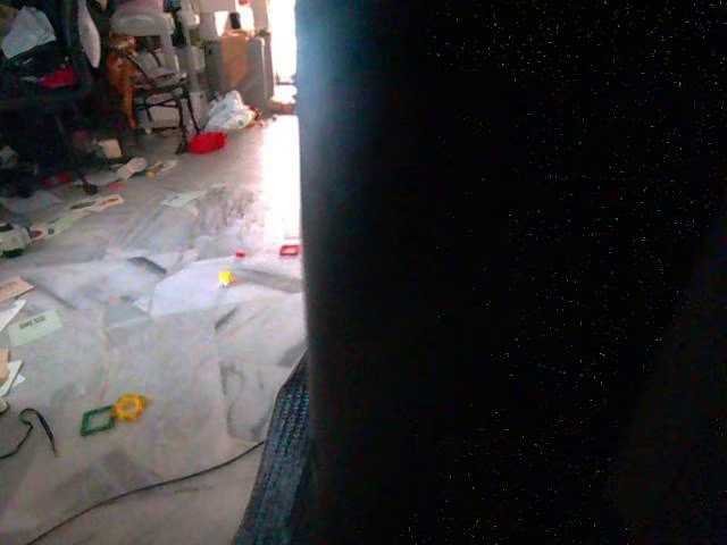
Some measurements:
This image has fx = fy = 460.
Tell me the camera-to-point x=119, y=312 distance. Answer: 54.9 inches.
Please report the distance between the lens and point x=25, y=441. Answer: 40.2 inches.
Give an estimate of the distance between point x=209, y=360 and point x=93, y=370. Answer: 11.6 inches.
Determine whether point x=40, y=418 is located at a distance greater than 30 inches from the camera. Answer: Yep.
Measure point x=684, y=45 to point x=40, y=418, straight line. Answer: 52.6 inches.
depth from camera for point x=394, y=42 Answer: 1.8 inches.
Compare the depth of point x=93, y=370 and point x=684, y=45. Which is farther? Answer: Point x=93, y=370.
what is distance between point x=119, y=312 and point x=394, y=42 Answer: 60.9 inches.
